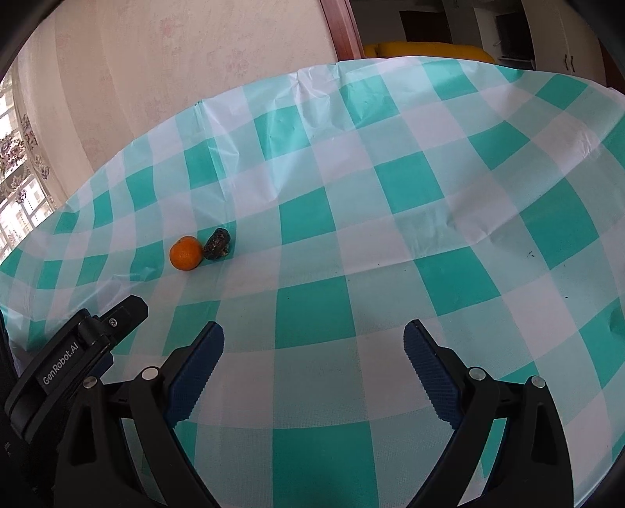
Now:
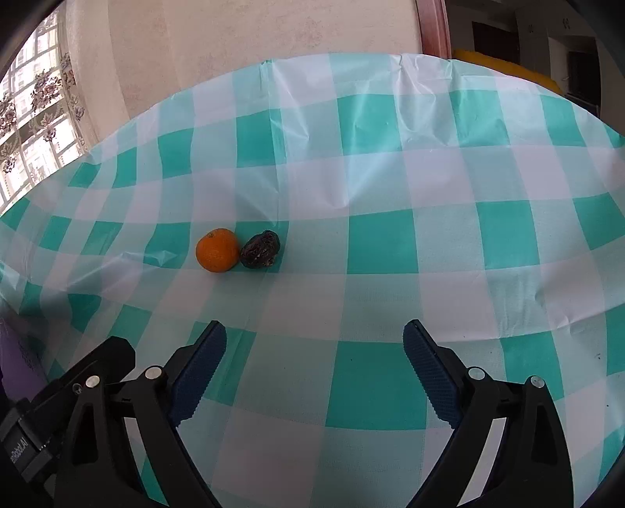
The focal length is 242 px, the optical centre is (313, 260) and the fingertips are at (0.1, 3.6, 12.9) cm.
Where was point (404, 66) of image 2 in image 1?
[300, 80]
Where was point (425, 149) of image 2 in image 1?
[328, 138]
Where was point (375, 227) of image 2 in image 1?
[298, 207]
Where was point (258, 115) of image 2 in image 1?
[199, 145]
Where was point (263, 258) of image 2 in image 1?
[218, 248]
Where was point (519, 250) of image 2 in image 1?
[421, 191]
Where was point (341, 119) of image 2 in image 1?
[259, 134]
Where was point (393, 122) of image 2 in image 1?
[299, 125]
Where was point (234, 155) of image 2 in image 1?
[187, 180]
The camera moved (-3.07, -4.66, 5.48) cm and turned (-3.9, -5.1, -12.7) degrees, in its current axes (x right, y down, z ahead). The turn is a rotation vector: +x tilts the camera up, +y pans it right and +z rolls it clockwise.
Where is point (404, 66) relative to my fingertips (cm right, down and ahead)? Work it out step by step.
In image 1: (300, 80)
Lens distortion: too large to triangulate
Depth ≈ 15.8 cm
Right of the camera ≈ 8.4 cm
Down from the camera ≈ -17.9 cm
Offset = (right, down, depth) - fingertips = (8.4, -17.9, 15.8) - (0.1, 3.6, 12.9) = (8.3, -21.5, 2.9) cm
Between the fingers? no
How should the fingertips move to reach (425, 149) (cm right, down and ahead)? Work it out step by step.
In image 1: (328, 138)
Lens distortion: too large to triangulate
Depth ≈ 18.8 cm
Right of the camera ≈ 10.2 cm
Down from the camera ≈ -10.2 cm
Offset = (right, down, depth) - fingertips = (10.2, -10.2, 18.8) - (0.1, 3.6, 12.9) = (10.1, -13.8, 5.9) cm
Between the fingers? no
